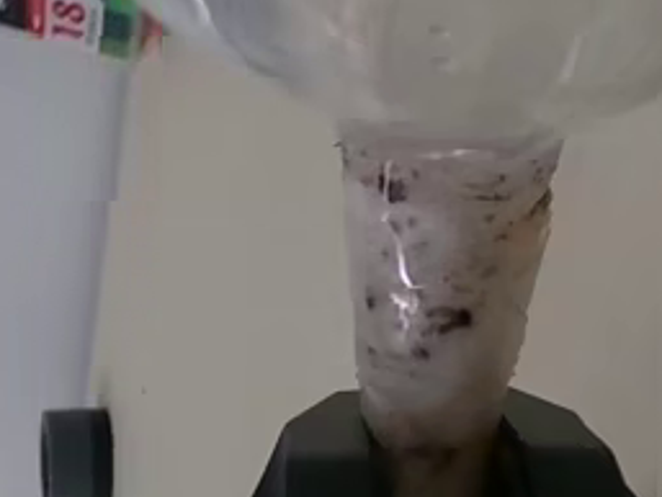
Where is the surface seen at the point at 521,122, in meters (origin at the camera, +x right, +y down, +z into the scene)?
(0.012, -0.008, 0.067)

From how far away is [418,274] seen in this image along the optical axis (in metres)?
0.07

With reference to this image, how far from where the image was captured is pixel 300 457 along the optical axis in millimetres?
77

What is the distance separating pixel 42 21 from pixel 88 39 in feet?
0.07

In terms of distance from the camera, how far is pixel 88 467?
561 millimetres

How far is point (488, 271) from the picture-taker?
0.07 m

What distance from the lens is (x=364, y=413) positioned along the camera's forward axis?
8.0cm

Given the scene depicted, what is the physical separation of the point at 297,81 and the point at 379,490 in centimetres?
3.1

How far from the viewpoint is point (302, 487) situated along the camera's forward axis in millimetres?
74

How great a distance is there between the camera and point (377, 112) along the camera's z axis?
2.66 inches

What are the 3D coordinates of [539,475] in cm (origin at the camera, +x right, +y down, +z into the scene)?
(1.6, 1.8, 7.7)

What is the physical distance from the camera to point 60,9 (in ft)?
1.47

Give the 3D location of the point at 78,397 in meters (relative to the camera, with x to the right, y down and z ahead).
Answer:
(-0.170, 0.101, 0.671)

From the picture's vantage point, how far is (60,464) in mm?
558
